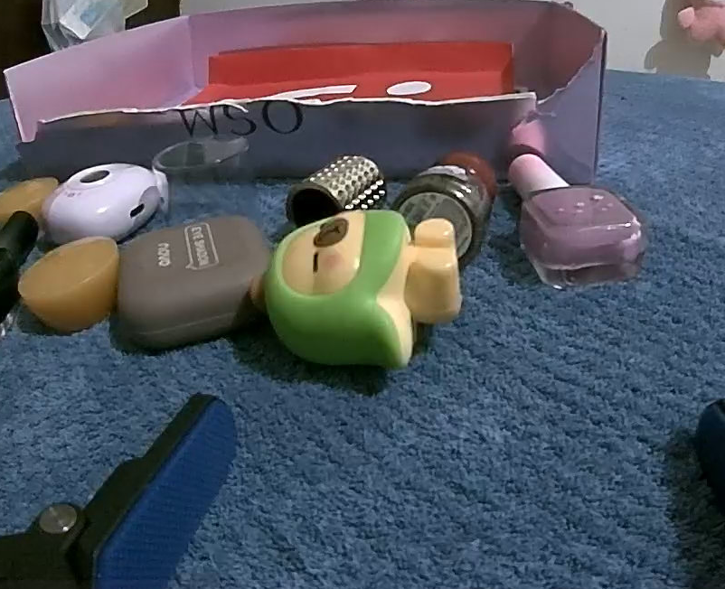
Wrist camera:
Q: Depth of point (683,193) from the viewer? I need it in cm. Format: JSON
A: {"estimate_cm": 20.8}
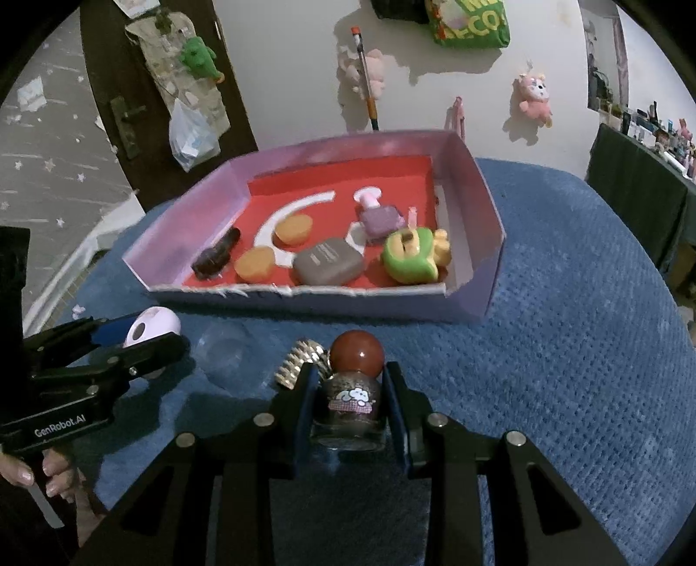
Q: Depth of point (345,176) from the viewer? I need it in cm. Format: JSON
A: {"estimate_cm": 31.1}
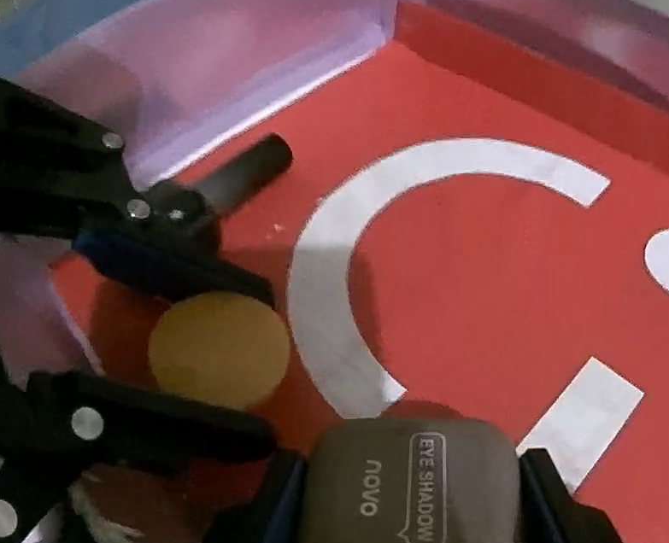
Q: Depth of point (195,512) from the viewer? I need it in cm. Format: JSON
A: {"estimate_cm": 12.7}
